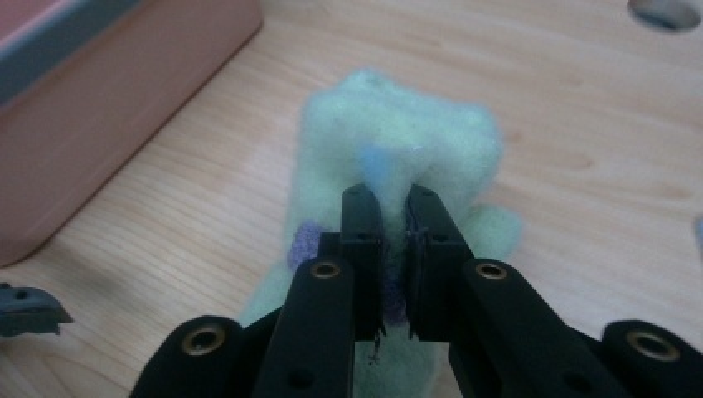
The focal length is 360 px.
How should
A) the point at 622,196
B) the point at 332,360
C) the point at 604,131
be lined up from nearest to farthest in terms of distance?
the point at 332,360 < the point at 622,196 < the point at 604,131

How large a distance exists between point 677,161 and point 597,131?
1.73 inches

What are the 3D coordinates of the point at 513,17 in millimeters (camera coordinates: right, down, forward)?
(124, -139, 272)

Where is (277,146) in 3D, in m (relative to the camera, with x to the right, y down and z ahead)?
(-0.045, -0.033, 0.222)

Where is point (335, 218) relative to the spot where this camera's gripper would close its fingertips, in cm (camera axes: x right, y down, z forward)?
(-1.4, -0.2, 0.8)

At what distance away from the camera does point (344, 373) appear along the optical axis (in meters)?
0.048

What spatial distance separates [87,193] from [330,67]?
0.560 ft

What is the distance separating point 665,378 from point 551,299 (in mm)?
137

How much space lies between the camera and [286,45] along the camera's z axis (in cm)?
26.6

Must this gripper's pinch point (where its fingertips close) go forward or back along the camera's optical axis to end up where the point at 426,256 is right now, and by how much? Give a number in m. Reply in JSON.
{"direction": "back", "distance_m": 0.037}

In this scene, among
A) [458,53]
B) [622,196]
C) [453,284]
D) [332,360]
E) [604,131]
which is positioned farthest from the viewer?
[458,53]

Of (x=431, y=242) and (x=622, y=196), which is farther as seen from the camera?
(x=622, y=196)

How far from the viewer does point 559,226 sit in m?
0.191

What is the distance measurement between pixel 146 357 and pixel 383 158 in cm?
14.8

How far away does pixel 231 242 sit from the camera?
7.60 inches

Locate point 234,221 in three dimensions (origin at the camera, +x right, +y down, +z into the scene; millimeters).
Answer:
(-64, 12, 199)

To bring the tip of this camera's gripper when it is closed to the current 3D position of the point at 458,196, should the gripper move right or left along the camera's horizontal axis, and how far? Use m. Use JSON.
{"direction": "right", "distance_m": 0.030}

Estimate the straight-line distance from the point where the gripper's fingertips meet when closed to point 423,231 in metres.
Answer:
0.032

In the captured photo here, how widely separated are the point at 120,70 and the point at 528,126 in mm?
234

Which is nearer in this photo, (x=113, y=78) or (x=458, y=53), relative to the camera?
(x=113, y=78)

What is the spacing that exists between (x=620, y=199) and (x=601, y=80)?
0.301 ft

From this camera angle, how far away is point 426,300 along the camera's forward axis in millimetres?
76

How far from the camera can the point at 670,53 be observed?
247mm

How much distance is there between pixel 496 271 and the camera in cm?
7.3

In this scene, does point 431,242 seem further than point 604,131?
No

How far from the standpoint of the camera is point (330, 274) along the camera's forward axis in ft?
0.234

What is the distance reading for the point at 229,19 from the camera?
9.45 inches
